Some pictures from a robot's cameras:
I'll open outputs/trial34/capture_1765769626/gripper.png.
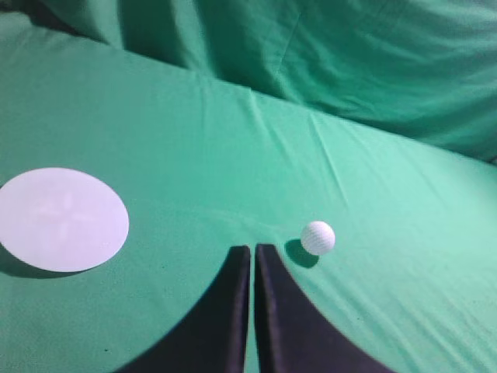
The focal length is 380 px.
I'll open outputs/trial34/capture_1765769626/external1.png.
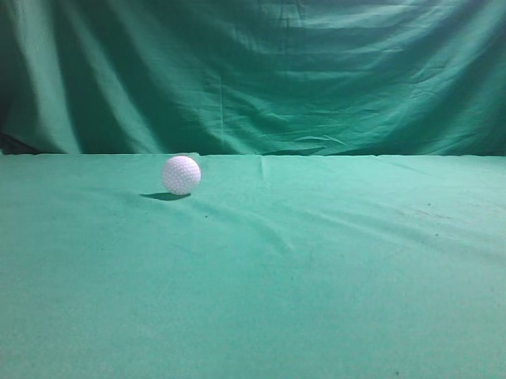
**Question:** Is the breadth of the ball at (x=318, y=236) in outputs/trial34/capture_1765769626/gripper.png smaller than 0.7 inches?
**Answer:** No.

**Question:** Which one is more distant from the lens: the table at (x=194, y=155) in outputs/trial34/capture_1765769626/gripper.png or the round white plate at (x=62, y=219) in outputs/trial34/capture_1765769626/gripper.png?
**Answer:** The table.

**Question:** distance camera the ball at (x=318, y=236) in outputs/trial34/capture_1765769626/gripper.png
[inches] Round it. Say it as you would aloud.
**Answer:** Seventeen inches.

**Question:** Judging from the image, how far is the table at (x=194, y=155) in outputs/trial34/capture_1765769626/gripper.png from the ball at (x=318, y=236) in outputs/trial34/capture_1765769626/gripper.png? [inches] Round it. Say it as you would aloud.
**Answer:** Eight inches.

